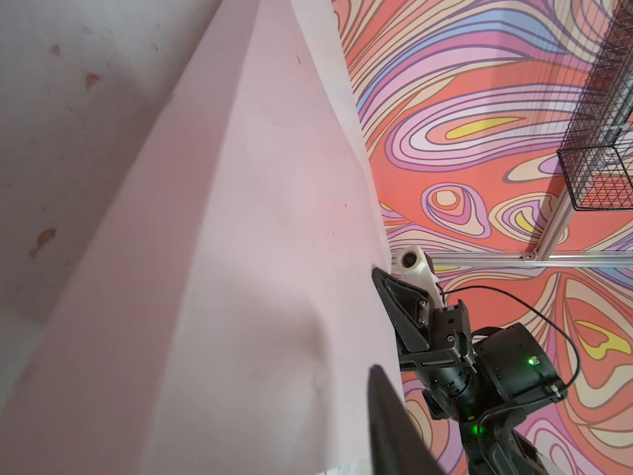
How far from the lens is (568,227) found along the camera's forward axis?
70.6 centimetres

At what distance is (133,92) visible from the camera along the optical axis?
0.411ft

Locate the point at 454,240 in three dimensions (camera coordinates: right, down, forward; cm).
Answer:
(45.3, 0.8, 85.2)

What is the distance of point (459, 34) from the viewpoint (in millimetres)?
440

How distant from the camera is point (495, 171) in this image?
63.3 cm

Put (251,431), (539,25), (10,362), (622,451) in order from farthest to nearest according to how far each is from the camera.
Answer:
(622,451) → (539,25) → (10,362) → (251,431)

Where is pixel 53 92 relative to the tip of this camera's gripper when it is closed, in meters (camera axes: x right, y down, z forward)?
(-0.099, -0.099, 0.005)

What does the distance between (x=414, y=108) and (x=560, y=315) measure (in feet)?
2.241

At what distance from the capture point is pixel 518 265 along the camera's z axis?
0.828 meters

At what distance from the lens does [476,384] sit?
0.955ft

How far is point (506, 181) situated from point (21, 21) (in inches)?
31.78

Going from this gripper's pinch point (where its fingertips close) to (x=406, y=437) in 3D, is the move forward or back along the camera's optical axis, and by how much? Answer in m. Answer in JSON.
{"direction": "back", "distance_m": 0.030}

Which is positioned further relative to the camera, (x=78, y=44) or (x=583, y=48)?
(x=583, y=48)

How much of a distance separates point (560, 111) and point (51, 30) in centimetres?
72.6

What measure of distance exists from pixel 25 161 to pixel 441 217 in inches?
33.09

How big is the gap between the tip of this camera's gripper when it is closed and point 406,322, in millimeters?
181

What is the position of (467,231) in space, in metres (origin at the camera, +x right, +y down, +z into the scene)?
(0.472, -0.018, 0.812)

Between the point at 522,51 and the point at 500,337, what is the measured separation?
17.99 inches

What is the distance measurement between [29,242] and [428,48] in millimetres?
572

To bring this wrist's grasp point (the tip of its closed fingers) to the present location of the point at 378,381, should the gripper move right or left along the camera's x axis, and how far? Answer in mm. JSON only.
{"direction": "right", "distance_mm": 18}

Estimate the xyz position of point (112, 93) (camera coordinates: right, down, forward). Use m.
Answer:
(-0.089, -0.059, 0.117)

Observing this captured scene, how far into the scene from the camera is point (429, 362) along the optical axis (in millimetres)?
257

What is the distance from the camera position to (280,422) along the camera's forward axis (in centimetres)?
9.4

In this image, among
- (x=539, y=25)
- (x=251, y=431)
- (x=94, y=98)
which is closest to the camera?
(x=251, y=431)

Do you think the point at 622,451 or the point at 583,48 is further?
the point at 622,451

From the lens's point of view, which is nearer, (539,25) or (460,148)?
(539,25)

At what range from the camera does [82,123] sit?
0.107 metres
